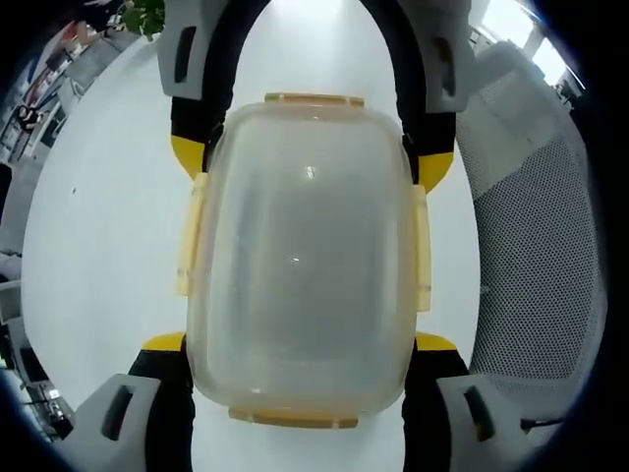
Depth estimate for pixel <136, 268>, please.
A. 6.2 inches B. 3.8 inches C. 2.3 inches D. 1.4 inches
A
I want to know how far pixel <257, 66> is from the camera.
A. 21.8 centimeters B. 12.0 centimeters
A
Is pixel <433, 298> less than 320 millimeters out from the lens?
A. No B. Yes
B
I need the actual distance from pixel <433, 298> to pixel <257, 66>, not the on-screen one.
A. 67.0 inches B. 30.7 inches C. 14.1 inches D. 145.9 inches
C
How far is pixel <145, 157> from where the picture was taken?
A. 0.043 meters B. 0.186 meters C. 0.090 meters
B
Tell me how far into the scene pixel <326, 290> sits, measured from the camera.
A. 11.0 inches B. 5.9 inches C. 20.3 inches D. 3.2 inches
D
